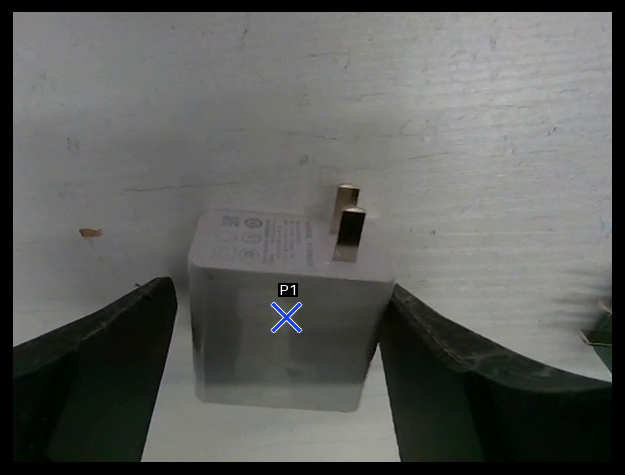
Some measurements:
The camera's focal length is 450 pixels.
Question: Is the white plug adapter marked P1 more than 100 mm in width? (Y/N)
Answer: N

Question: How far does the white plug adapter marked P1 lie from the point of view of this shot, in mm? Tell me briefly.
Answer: The white plug adapter marked P1 sits 119 mm from the camera.

